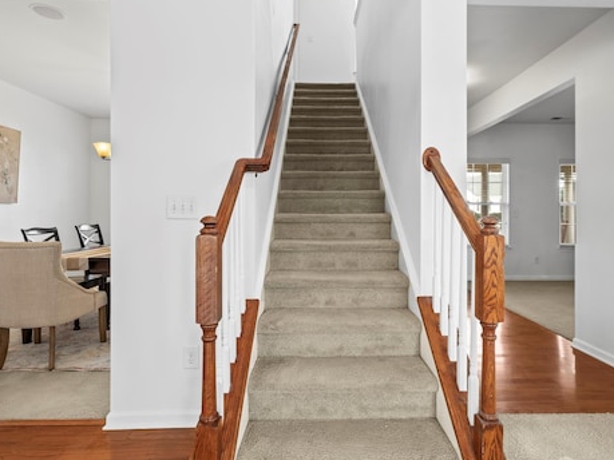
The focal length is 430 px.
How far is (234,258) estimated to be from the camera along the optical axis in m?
2.00

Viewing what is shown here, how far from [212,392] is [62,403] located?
5.37 feet

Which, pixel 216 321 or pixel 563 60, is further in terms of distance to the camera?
pixel 563 60

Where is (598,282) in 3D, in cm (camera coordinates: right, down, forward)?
(239, 43, 341)

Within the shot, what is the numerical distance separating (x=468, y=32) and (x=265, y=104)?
210 cm

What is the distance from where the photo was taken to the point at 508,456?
202cm

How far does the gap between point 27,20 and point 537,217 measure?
7.55 meters

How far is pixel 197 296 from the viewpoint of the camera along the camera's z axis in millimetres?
1580

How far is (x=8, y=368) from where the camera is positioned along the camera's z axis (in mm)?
3288

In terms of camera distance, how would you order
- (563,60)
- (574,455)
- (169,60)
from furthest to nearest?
(563,60) → (169,60) → (574,455)

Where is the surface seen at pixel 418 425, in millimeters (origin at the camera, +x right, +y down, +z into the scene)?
(505, 887, 1930)

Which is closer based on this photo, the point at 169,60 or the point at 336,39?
the point at 169,60

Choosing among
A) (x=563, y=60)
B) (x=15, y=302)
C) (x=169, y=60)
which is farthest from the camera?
(x=563, y=60)

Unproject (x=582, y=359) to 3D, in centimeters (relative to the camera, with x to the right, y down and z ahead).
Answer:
(221, 103, 335)

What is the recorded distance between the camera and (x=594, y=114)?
346cm

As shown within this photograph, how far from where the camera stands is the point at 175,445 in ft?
7.23

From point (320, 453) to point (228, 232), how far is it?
3.26 ft

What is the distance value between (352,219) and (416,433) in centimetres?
160

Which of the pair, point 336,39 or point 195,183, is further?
point 336,39

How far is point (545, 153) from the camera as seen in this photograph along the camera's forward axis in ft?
23.9

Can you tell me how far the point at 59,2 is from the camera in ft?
11.4

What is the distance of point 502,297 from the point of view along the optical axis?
1.56 m

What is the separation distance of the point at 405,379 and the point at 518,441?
2.33 ft
